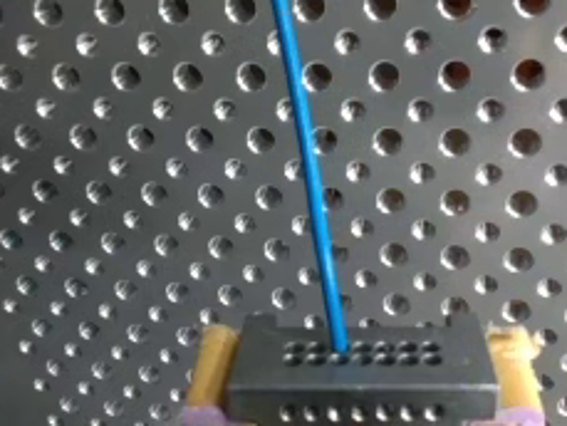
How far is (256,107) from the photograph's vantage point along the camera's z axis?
0.229m

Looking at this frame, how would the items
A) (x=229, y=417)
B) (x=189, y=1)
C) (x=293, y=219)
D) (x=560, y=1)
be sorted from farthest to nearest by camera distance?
(x=293, y=219)
(x=189, y=1)
(x=560, y=1)
(x=229, y=417)

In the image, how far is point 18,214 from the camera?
10.82 inches

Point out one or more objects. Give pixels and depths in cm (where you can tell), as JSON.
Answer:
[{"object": "blue cable", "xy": [305, 142]}, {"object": "connector", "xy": [360, 367], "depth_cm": 11.0}]

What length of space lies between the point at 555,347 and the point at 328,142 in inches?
4.06

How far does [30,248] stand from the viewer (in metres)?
0.282

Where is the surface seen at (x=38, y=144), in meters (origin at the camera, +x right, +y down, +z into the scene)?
(-0.081, -0.022, 0.259)

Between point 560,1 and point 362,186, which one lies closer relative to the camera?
point 560,1

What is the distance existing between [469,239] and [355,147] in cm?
4.6

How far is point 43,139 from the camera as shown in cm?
25.6

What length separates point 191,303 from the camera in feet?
0.901

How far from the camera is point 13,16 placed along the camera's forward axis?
0.237 metres

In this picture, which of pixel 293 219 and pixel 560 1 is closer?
pixel 560 1

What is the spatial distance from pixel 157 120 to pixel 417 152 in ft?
0.270

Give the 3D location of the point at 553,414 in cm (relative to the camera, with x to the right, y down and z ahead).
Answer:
(9.6, 7.2, 25.5)

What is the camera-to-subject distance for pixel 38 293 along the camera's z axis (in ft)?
0.956

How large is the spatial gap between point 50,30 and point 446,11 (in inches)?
4.67

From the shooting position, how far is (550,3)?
0.192 m
